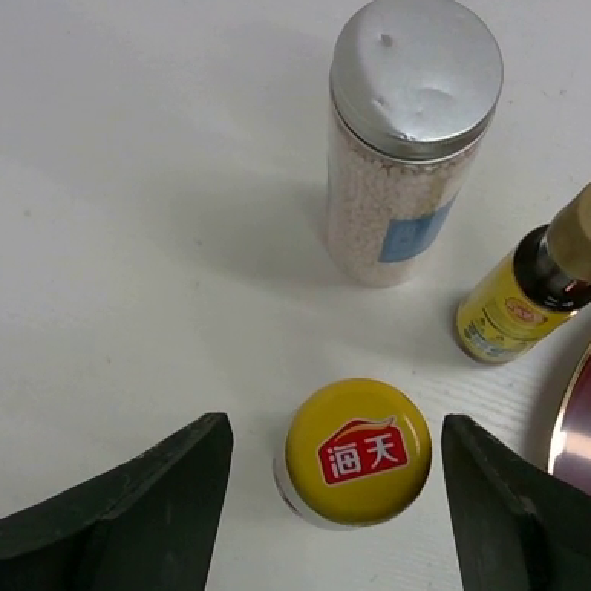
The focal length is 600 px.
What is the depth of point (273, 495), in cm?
31.5
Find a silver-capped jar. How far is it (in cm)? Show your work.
Pixel: (417, 69)
Edges: (330, 137), (478, 140)
Apparent size = √((478 - 330)² + (140 - 137)²) = 148 px
Real size ≈ 5.3 cm
Depth = focal length · real size / apparent size = 600 · 5.3 / 148 = 21.5 cm
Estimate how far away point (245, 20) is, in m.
0.37
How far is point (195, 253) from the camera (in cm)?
33.7
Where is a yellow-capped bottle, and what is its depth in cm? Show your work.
Pixel: (553, 273)
Edges: (525, 236), (587, 304)
Apparent size = √((587 - 525)² + (304 - 236)²) = 92 px
Real size ≈ 3.6 cm
Depth = focal length · real size / apparent size = 600 · 3.6 / 92 = 23.5 cm
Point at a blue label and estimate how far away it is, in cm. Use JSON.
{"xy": [411, 238], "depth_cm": 27.0}
